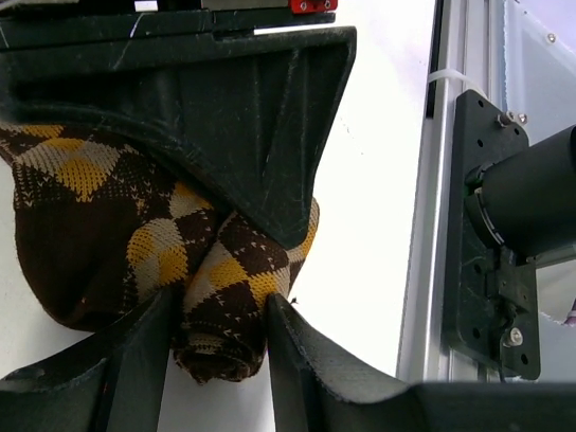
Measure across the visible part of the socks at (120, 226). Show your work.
True size ≈ 6.8 cm
Edges: (84, 330), (146, 153)
Size in the image = sqrt((146 - 84)^2 + (330 - 153)^2) = 188 px
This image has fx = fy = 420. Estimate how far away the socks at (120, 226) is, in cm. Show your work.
Distance = focal length * true size / size in the image = 420 * 6.8 / 188 = 15.2 cm
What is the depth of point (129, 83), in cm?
9.0
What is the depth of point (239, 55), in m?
0.099
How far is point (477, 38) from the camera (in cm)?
35.8
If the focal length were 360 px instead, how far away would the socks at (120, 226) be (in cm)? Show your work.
Distance = focal length * true size / size in the image = 360 * 6.8 / 188 = 13.0 cm
